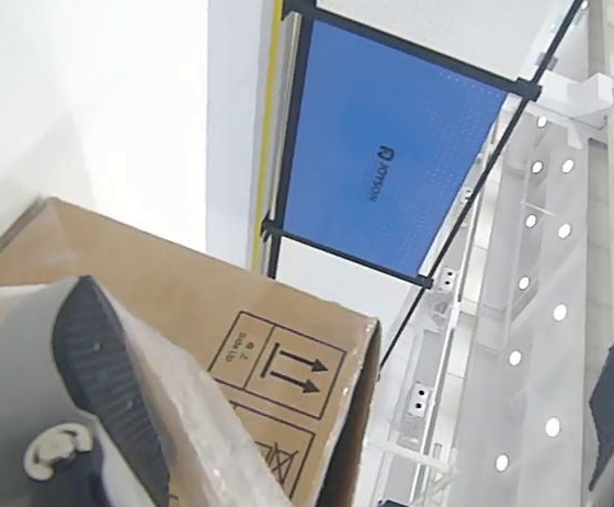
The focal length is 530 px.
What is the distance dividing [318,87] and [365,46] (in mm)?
326

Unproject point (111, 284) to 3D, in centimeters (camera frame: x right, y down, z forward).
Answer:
(-8.0, 1.3, 22.4)

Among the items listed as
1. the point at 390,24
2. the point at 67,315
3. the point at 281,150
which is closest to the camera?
the point at 67,315

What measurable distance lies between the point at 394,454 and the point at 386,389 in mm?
870

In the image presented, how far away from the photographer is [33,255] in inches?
9.01

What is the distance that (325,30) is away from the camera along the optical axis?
2.387m

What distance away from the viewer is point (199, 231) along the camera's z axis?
46.2 centimetres

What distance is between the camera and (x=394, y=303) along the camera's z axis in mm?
3578

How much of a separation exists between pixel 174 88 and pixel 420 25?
2.141 meters

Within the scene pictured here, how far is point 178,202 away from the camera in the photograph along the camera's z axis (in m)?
0.403

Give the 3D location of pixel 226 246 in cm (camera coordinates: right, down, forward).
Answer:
(-42.3, -3.7, 287.7)

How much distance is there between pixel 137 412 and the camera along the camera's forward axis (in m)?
0.106

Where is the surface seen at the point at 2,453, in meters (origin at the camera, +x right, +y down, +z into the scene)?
(-0.049, 0.032, 0.085)

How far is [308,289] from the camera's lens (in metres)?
3.783

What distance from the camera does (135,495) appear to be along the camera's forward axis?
86 millimetres

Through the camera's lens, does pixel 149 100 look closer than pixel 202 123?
Yes

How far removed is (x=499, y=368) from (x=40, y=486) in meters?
7.520

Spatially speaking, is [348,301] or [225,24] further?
[348,301]

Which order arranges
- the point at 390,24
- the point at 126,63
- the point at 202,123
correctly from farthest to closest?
the point at 390,24
the point at 202,123
the point at 126,63

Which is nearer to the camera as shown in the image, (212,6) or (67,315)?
(67,315)

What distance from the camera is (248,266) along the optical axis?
137.14 inches

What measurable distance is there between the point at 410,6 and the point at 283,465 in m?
2.316

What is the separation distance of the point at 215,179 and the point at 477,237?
19.094 feet
